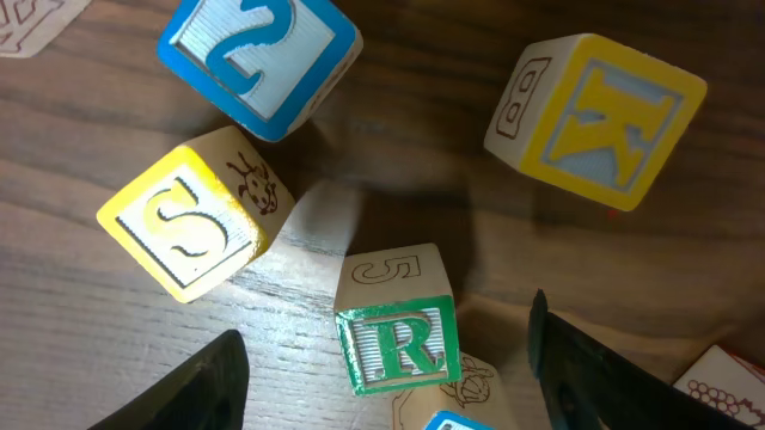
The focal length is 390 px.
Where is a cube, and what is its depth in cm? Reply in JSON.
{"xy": [599, 103], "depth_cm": 7.8}
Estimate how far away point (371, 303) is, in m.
0.095
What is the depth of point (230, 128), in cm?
10.5
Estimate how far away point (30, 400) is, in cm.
14.1
